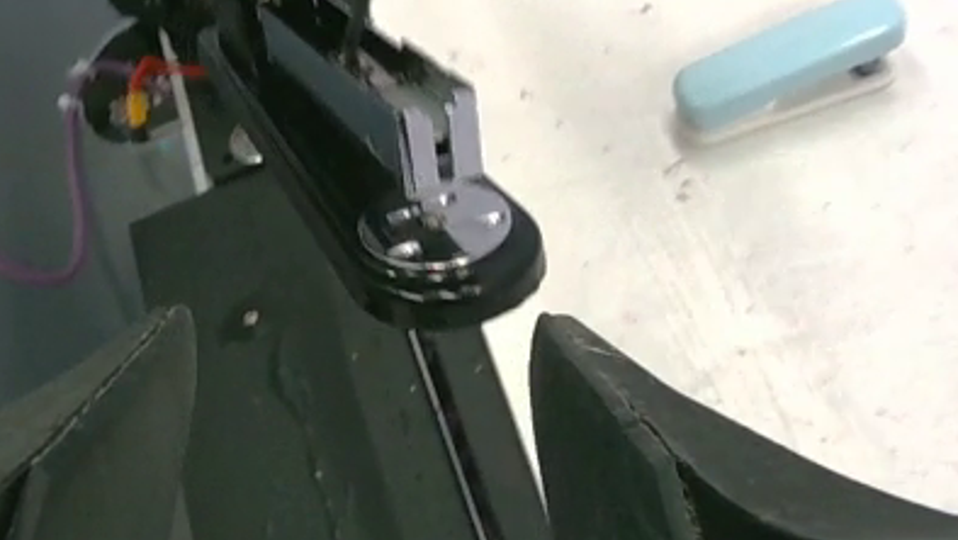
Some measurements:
**Question:** How much does the wrist need to advance for the fingertips to be even with the light-blue stapler?
(A) 51.6 centimetres
(B) 24.9 centimetres
(C) 35.8 centimetres
(D) 74.3 centimetres
**Answer:** B

**Question:** What lateral offset separates the light-blue stapler from the gripper's fingertips?
(A) right by 20.2 centimetres
(B) left by 20.2 centimetres
**Answer:** A

